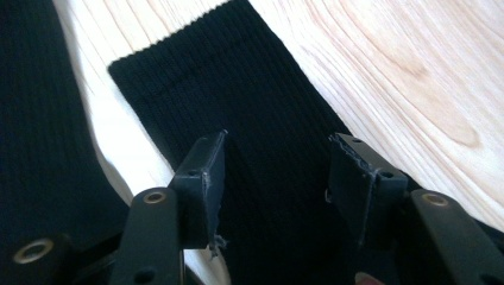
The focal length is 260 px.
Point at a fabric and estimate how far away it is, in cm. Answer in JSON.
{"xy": [218, 80], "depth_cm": 10.0}
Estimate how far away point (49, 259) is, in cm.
5.1
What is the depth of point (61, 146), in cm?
9.1
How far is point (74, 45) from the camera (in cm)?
11.7
